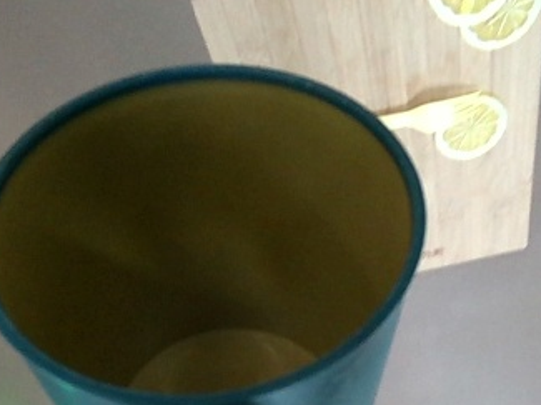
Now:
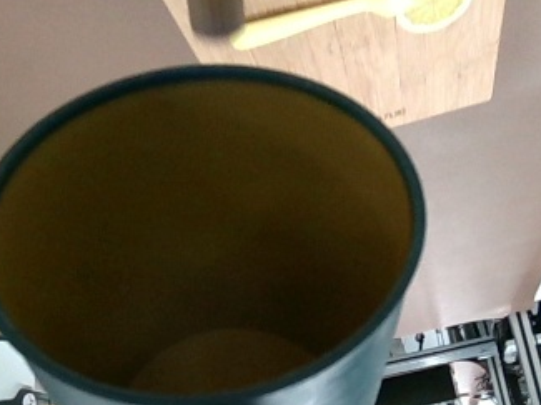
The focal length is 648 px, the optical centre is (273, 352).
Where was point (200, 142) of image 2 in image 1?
moved
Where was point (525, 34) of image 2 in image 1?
out of view
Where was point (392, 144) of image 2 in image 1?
moved
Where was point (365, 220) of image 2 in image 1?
moved
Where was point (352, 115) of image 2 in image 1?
moved
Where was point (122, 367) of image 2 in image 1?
moved
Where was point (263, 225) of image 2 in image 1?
moved
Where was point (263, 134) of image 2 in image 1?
moved
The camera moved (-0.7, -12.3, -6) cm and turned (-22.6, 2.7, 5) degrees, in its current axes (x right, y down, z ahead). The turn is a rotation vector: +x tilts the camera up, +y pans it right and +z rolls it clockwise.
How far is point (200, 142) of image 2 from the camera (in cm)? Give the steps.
In image 1: it moved, so can't triangulate
Depth by eye ≈ 14.7 cm
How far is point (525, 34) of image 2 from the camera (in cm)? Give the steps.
In image 1: out of view, so can't triangulate
Depth by eye ≈ 54.6 cm
